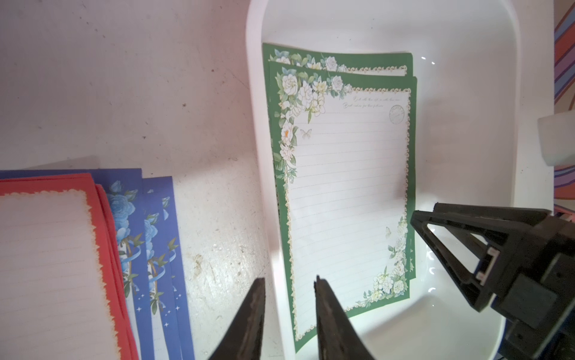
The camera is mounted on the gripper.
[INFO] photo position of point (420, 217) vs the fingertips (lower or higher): higher
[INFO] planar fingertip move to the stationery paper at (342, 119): 5 cm to the right, then 5 cm up
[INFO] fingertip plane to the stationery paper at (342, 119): 14 cm
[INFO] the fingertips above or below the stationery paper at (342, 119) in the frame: below
